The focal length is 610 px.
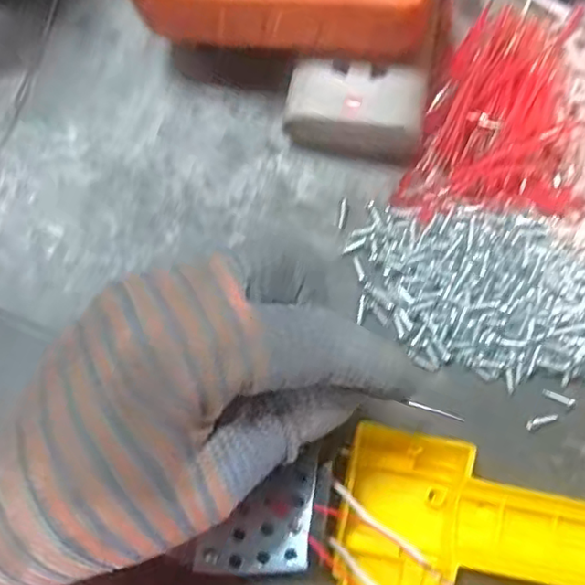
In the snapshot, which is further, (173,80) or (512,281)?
(173,80)

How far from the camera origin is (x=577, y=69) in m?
0.301

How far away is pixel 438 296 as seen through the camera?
275mm

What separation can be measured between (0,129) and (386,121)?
0.184 meters

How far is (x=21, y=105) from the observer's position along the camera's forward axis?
31.1 cm

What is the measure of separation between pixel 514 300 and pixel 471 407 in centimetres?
5.1

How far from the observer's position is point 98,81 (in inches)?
12.42

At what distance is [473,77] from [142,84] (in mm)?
160

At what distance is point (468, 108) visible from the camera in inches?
11.44

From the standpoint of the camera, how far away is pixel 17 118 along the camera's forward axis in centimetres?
30.9

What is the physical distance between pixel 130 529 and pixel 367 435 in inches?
4.36

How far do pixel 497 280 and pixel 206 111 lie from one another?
162 mm

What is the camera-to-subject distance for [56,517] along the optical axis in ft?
0.491

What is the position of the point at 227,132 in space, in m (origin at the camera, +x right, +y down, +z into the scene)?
(-0.031, -0.077, 0.307)

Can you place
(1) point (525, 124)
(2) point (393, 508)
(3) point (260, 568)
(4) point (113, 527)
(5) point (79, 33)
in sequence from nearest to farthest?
1. (4) point (113, 527)
2. (3) point (260, 568)
3. (2) point (393, 508)
4. (1) point (525, 124)
5. (5) point (79, 33)

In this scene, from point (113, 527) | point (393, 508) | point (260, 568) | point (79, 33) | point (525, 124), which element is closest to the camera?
point (113, 527)

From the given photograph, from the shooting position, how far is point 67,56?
1.050 ft

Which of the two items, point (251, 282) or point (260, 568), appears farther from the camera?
point (260, 568)

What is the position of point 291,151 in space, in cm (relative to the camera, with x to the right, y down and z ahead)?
(0.0, -6.7, 30.4)

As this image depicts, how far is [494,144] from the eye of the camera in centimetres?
28.6

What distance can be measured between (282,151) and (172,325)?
0.172 meters

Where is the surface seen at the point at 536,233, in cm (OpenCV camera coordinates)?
(11.0, -2.6, 27.5)

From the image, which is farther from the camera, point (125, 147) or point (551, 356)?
point (125, 147)
